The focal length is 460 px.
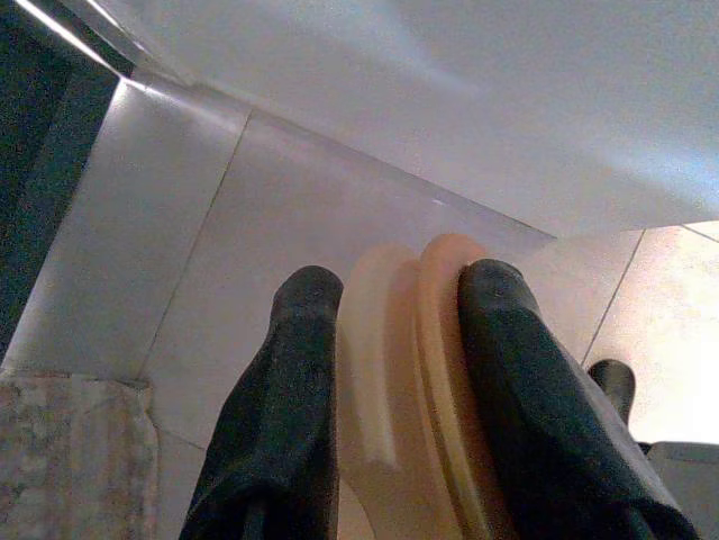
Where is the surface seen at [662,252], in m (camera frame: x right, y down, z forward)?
(0.415, -0.023, 0.628)

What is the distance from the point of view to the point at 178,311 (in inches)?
26.19

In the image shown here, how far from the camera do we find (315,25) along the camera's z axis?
11.14 inches

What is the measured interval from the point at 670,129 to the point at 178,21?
0.403 meters

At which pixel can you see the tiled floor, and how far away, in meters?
[170,246], 0.665 meters

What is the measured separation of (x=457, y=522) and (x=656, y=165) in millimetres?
277

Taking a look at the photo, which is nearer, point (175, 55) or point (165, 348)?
point (175, 55)

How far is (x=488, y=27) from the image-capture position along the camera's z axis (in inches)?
7.87

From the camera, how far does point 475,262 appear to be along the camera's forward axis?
89 mm

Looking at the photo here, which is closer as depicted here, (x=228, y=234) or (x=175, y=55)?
(x=175, y=55)

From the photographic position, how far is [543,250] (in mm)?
632

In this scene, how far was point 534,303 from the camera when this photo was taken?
81 mm

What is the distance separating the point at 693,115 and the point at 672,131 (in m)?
0.021

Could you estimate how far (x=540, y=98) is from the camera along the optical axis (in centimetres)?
24.4

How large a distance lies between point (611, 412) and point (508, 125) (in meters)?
0.275

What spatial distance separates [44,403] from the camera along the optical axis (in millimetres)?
666

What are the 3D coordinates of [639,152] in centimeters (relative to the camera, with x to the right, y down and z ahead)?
(15.7, -6.6, 25.7)

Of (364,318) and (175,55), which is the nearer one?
(364,318)
